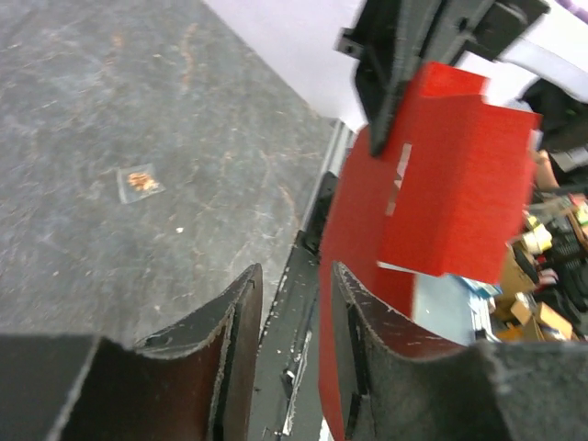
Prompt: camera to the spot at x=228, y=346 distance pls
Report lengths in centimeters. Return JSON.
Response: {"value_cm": 6.6}

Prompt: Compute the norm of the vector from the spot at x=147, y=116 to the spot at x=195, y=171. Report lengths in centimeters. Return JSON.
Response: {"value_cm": 9.4}

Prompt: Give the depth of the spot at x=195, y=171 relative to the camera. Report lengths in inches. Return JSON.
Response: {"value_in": 19.0}

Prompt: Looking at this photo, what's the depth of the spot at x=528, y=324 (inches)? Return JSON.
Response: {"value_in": 85.1}

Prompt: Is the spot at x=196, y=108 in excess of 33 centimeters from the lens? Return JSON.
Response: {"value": true}

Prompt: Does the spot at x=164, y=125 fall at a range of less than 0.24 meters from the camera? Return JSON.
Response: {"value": false}

